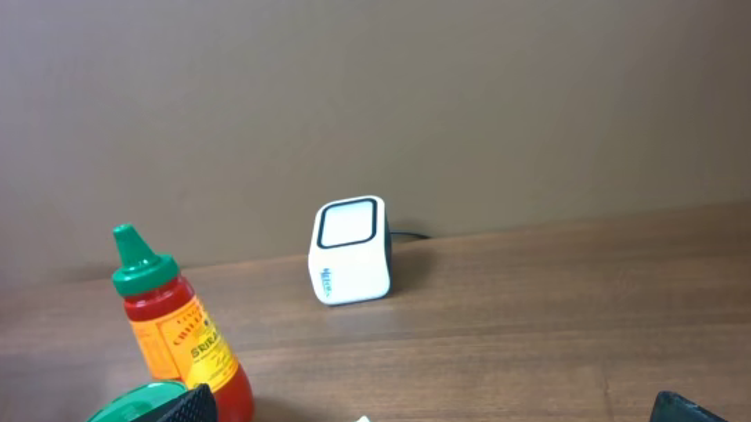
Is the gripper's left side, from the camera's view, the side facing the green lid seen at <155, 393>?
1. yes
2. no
1. yes
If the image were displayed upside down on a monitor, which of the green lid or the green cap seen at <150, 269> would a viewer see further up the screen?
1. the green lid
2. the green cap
1. the green lid
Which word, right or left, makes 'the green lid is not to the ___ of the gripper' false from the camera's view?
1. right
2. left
2. left
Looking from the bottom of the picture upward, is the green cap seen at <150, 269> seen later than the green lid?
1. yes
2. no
1. yes
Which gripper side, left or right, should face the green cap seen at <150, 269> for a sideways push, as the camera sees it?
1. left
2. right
1. left
